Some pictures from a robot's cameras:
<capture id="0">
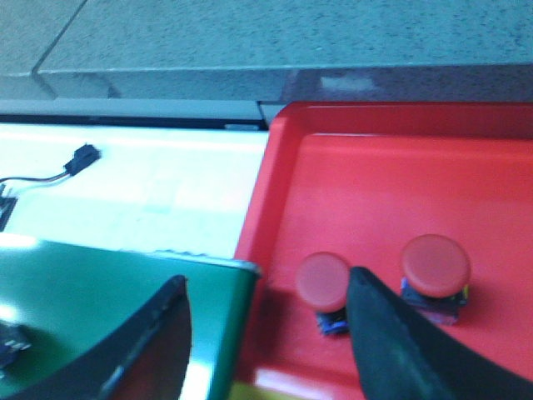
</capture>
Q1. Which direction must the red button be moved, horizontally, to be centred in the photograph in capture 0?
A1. left

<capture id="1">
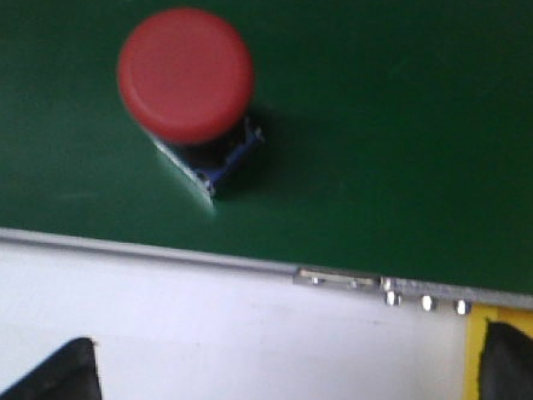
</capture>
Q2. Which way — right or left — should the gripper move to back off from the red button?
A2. right

